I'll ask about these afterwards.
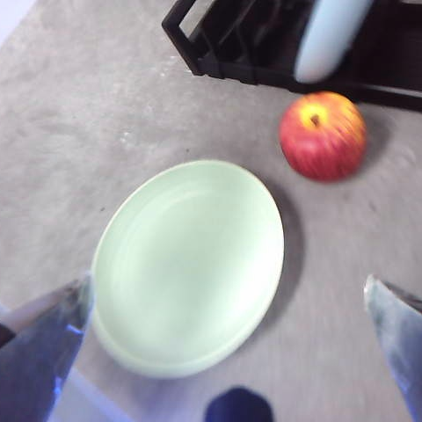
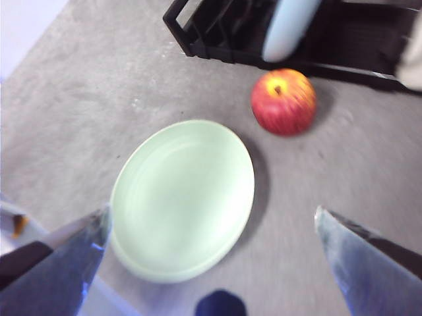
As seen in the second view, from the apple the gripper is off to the left.
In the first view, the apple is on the right.
